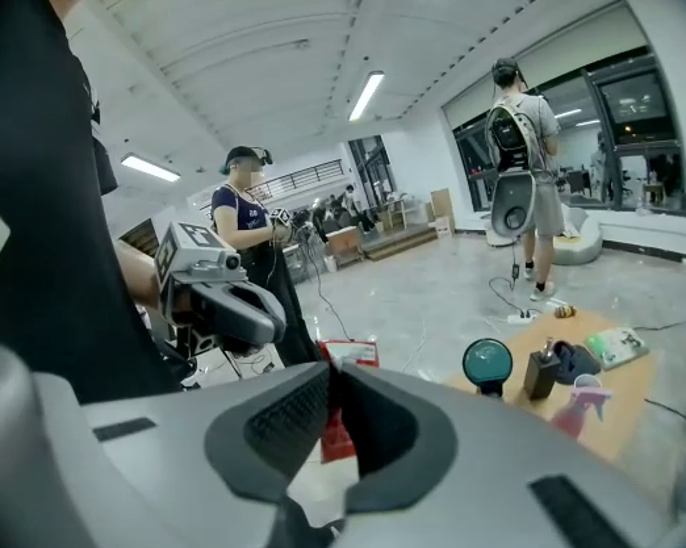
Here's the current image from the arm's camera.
Prompt: From this vantage point, how far off is point 425,111? [m] Leave out the unit.
Response: 2.96

Prompt: What's the distance from my viewpoint to point 471,163? [m] Leave out the unit.
Response: 3.02

Prompt: How far back from the lens is point 255,292? [m] Leave out the unit.
Response: 0.22

Prompt: Depth estimate for point 459,271, please. [m] Leave out the unit.
Response: 2.25

Prompt: What's the camera's distance to point 314,162? [m] Leave out the unit.
Response: 4.02

Prompt: For this image, determine the depth of point 191,145. [m] Leave out the unit.
Response: 2.05

